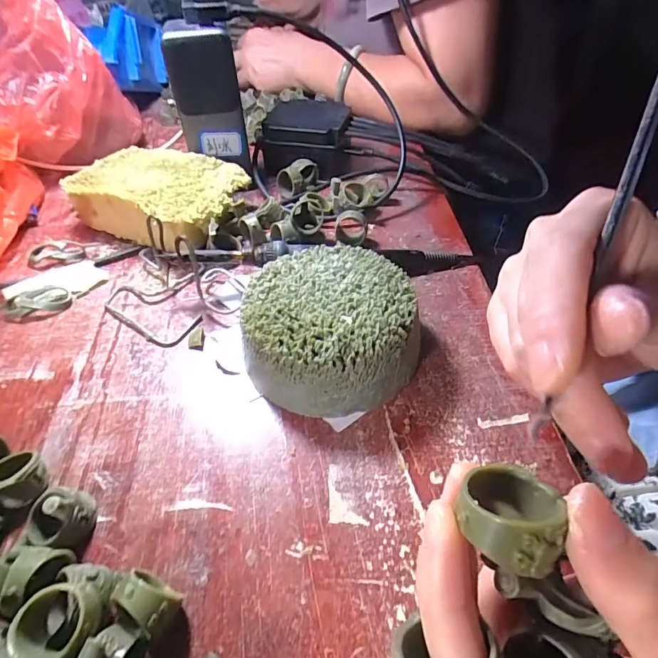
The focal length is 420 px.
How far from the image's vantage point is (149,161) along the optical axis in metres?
0.357

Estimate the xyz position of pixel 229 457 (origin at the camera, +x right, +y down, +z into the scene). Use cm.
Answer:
(-5.3, 6.8, 22.2)

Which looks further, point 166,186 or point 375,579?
point 166,186

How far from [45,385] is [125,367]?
0.048 m

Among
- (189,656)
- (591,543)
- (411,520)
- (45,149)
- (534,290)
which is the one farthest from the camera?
(45,149)

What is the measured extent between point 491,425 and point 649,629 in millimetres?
146

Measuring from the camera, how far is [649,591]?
8.8cm

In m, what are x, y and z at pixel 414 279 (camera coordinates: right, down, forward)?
(0.064, -0.037, 0.314)

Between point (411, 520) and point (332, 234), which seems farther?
point (332, 234)

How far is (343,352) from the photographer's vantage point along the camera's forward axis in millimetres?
215

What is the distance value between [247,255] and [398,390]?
0.460 feet

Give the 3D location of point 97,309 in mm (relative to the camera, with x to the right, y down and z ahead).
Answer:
(-168, -14, 305)

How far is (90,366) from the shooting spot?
0.268m

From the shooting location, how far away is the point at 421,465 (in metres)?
0.215

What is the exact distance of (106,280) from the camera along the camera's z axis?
0.326 meters

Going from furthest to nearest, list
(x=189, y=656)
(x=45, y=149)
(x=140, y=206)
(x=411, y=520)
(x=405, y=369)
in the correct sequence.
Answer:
1. (x=45, y=149)
2. (x=140, y=206)
3. (x=405, y=369)
4. (x=411, y=520)
5. (x=189, y=656)

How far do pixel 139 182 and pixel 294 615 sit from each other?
31.8 centimetres

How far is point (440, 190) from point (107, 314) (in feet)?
1.015

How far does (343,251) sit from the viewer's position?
0.895 ft

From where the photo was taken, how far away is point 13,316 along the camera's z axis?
0.976 ft

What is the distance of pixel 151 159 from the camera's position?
36.0 cm

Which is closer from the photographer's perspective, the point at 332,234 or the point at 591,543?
the point at 591,543

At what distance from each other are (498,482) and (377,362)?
11.0cm
